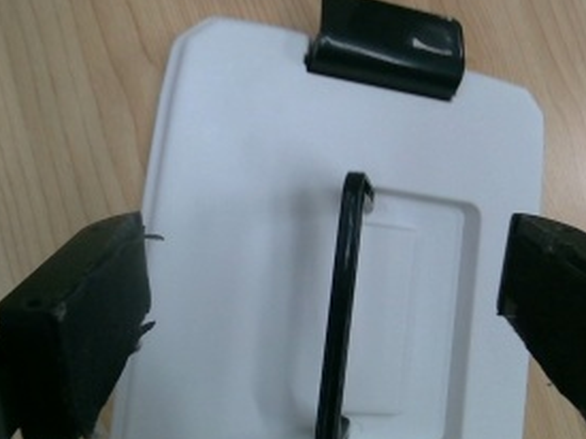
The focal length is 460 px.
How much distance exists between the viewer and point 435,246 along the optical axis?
209mm

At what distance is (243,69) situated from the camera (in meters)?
0.186

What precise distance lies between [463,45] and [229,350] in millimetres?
162

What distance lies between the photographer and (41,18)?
19.3 centimetres

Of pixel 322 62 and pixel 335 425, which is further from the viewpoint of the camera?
pixel 322 62

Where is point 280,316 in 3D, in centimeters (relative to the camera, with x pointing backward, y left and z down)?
(-18.6, 0.5, 3.9)

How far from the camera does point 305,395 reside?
0.187 meters

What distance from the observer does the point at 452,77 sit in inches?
7.81

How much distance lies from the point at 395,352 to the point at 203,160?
4.53 inches

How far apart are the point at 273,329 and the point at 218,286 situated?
0.092 ft

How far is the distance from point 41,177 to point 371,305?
0.150m

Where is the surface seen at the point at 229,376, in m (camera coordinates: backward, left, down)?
(-0.181, 0.025, 0.061)

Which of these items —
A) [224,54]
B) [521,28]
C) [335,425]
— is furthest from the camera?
[521,28]

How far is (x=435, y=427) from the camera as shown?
205mm

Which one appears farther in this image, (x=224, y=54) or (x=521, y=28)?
(x=521, y=28)

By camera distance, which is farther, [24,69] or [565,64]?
[565,64]

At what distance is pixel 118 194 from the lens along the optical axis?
0.198 m

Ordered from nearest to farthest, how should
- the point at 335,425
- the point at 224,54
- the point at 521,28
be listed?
1. the point at 335,425
2. the point at 224,54
3. the point at 521,28

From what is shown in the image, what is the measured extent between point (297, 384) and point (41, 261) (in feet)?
0.385

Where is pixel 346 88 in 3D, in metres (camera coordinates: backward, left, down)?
(-0.195, -0.022, -0.055)

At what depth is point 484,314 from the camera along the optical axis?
210 mm

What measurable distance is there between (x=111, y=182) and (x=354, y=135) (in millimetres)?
106

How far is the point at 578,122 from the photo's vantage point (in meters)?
0.259
